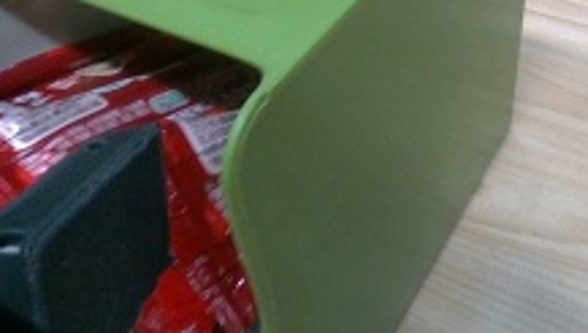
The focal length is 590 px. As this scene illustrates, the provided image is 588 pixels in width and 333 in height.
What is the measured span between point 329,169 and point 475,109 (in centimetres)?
8.8

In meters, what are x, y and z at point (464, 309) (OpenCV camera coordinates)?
(0.057, 0.048, 0.194)

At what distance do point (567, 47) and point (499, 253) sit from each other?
0.387 ft

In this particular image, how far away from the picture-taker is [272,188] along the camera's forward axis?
0.319 ft

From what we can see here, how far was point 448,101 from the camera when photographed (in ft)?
0.515

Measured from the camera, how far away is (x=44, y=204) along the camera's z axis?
0.232ft

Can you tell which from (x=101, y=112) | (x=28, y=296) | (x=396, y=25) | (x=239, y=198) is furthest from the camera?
(x=101, y=112)

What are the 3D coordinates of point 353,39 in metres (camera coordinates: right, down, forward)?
(0.011, -0.022, 0.102)

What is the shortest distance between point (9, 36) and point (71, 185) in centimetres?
13.2

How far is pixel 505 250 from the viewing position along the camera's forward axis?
204 mm

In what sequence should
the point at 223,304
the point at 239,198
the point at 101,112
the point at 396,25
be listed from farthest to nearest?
the point at 101,112 > the point at 223,304 > the point at 396,25 > the point at 239,198

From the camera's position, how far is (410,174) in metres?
0.150

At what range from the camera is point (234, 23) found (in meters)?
0.099

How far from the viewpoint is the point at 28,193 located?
7.4cm

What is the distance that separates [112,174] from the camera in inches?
3.03

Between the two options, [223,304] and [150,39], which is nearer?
[223,304]

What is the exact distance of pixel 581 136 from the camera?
0.750 feet

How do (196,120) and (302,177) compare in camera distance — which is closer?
(302,177)

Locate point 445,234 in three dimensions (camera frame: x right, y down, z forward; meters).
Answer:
(0.053, 0.024, 0.204)

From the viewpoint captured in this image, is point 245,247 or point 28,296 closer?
point 28,296

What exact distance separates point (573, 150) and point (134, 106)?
166 mm

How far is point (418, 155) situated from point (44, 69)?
11.1 centimetres

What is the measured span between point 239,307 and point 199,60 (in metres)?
0.073
